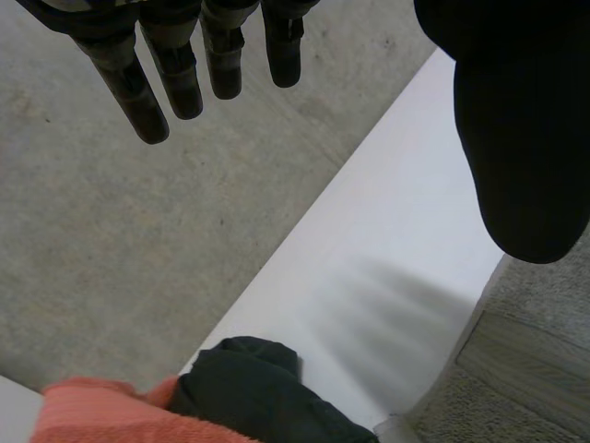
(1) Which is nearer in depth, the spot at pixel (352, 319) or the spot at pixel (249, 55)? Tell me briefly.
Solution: It's the spot at pixel (352, 319).
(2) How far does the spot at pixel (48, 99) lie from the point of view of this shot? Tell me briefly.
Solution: The camera is 487 mm from the spot at pixel (48, 99).
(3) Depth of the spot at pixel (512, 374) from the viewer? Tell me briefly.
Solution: Depth: 192 mm.
